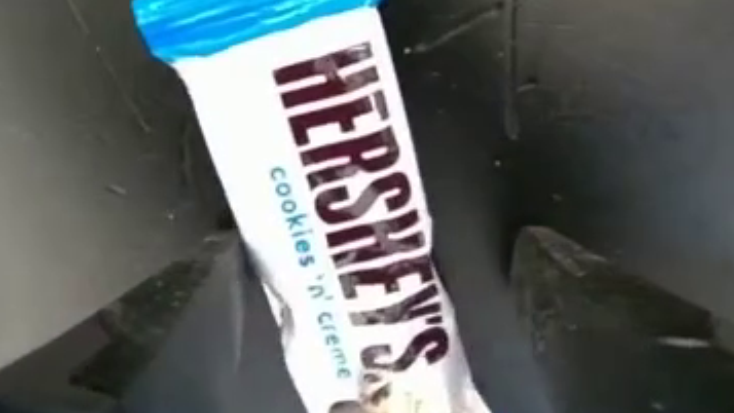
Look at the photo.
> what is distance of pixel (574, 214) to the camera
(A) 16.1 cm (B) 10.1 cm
(B)
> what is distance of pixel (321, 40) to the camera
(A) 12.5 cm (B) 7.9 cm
(B)
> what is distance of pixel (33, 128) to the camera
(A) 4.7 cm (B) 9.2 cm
(B)
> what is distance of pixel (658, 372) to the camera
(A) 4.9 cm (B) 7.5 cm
(B)
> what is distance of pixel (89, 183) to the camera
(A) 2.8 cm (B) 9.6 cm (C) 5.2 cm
(B)
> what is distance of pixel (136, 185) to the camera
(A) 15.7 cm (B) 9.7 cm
(B)
